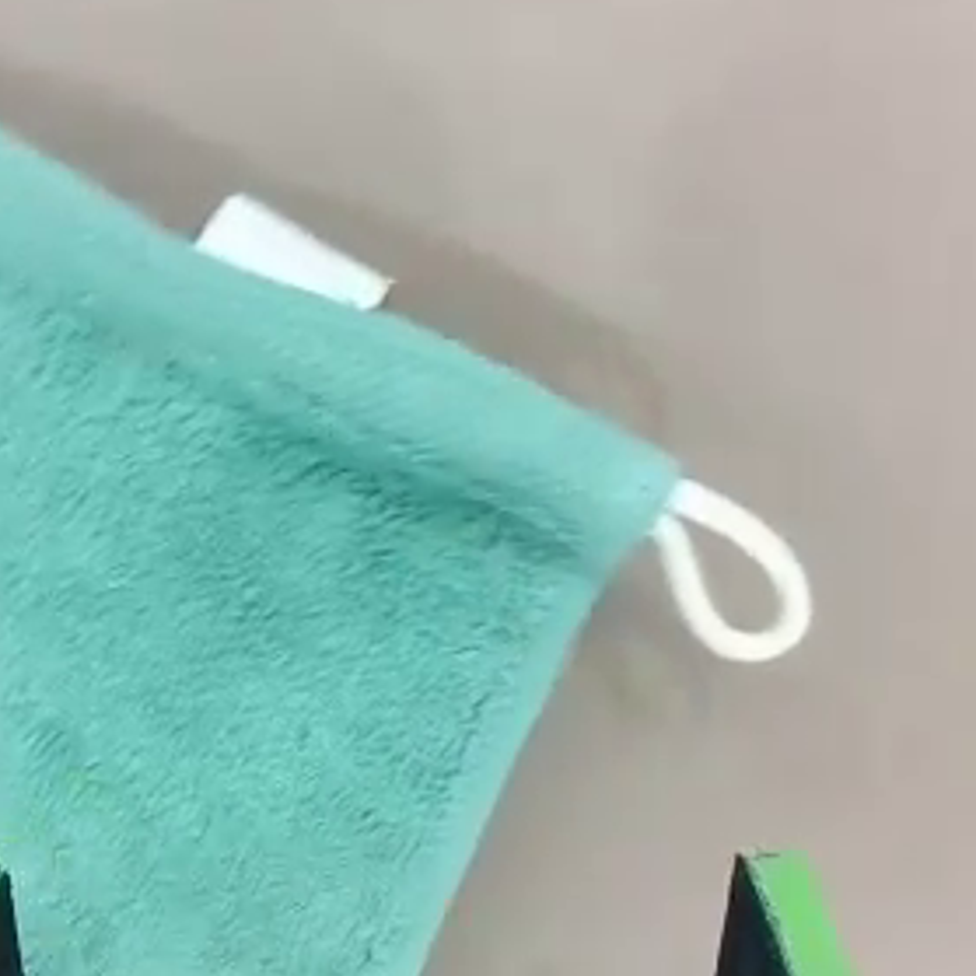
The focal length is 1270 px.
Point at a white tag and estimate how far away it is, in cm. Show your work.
Location: (292, 253)
Endpoints: (211, 216), (383, 302)
Size in the image = sqrt((383 - 211)^2 + (302 - 216)^2) = 192 px
True size: about 3.2 cm
Distance from the camera = focal length * true size / size in the image = 1270 * 3.2 / 192 = 21.2 cm
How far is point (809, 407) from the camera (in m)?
0.216
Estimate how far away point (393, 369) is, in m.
0.204
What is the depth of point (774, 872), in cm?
12.1
